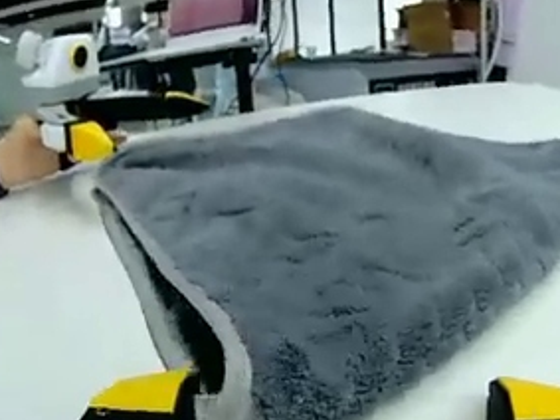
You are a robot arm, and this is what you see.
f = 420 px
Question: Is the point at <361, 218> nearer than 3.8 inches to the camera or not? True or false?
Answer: false

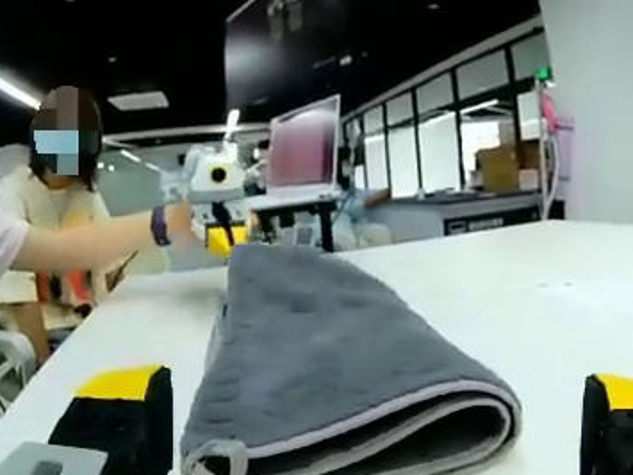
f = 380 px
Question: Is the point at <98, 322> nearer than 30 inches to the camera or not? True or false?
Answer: true

